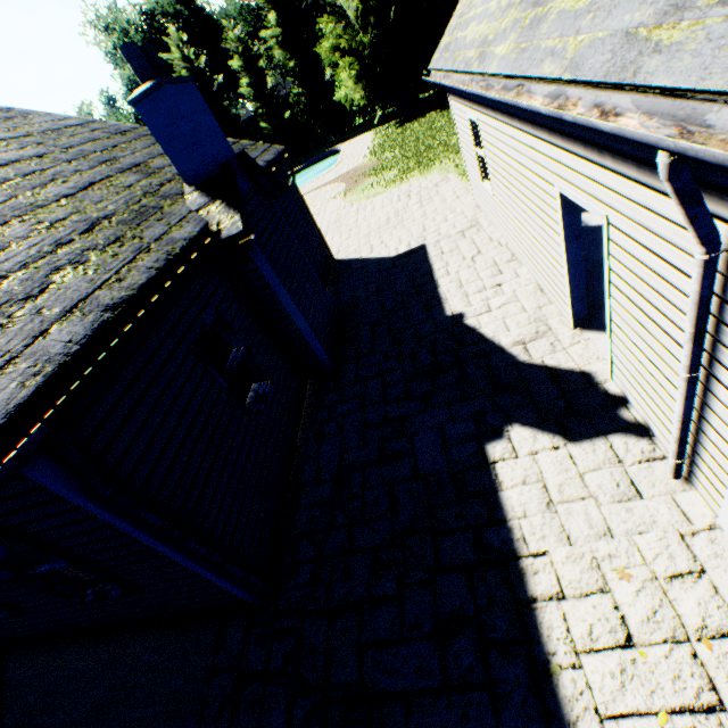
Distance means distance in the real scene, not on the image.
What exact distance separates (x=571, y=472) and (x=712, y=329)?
2.15m

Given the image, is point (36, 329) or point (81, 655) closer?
point (36, 329)

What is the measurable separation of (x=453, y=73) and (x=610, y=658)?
903cm

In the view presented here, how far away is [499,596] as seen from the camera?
3523mm

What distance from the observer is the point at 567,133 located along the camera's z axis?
3664mm

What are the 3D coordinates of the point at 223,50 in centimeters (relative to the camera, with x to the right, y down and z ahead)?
(-1962, -4377, 5084)

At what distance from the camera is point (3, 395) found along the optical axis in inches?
101

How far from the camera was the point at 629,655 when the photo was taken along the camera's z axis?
9.47 feet

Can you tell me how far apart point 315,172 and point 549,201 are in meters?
33.9

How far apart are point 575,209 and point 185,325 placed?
511 centimetres

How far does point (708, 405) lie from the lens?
2.85 metres

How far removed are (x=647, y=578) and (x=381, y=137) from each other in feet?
99.2

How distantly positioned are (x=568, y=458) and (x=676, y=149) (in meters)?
3.41

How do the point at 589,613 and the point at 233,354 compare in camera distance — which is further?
the point at 233,354

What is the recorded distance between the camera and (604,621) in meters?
3.09

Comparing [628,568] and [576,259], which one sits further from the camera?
[576,259]

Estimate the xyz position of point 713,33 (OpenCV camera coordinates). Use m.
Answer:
(1.64, -1.55, 1.71)

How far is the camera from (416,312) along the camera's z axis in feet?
25.6

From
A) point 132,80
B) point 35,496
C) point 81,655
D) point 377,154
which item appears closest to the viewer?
point 35,496

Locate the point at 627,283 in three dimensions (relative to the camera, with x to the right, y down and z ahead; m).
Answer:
(2.51, -0.76, 3.47)

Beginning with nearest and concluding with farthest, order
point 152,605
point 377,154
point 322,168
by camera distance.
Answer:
point 152,605 → point 377,154 → point 322,168

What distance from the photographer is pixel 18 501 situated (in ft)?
9.87

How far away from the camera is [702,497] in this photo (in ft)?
11.2
